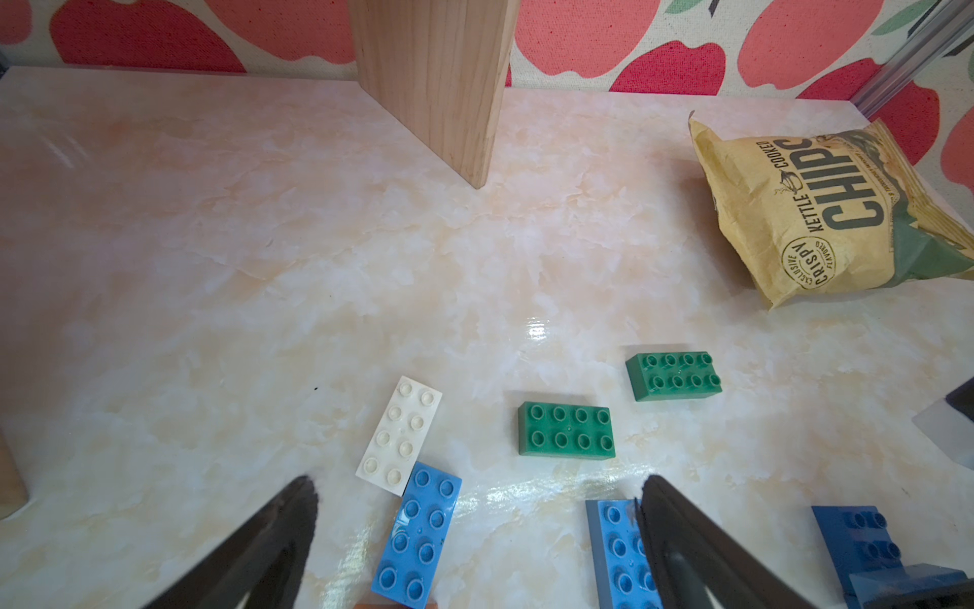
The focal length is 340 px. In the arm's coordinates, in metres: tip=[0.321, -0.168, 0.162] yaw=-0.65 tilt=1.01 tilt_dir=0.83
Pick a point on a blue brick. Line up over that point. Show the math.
Blue brick: pixel (414, 548)
Going straight down, the gripper lands at: (451, 502)
Error right in the image ≈ -0.020 m
Error up in the image ≈ -0.022 m
Image right, in the arm's axes = (cos(yaw), sin(yaw)) = (cos(-0.65), sin(-0.65)) = (0.796, -0.605)
Image up, in the arm's axes = (-sin(yaw), cos(yaw)) = (0.605, 0.796)
Move = error right × image right + error up × image up = -0.020 × (0.796, -0.605) + (-0.022) × (0.605, 0.796) = (-0.029, -0.005) m
Target = tip + move = (0.321, -0.168) + (-0.029, -0.005) = (0.292, -0.173) m
Distance to move = √((-0.029)² + (-0.005)²) = 0.029 m
Already lined up (within 0.02 m)? 0.029 ≥ 0.02, so no
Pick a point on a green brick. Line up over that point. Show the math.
Green brick: pixel (559, 430)
Going straight down, the gripper lands at: (451, 502)
Error right in the image ≈ 0.074 m
Error up in the image ≈ 0.041 m
Image right, in the arm's axes = (cos(yaw), sin(yaw)) = (cos(-0.65), sin(-0.65)) = (0.796, -0.605)
Image up, in the arm's axes = (-sin(yaw), cos(yaw)) = (0.605, 0.796)
Move = error right × image right + error up × image up = 0.074 × (0.796, -0.605) + 0.041 × (0.605, 0.796) = (0.084, -0.012) m
Target = tip + move = (0.321, -0.168) + (0.084, -0.012) = (0.405, -0.180) m
Distance to move = √(0.084² + (-0.012)²) = 0.085 m
Already lined up (within 0.02 m)? 0.085 ≥ 0.02, so no
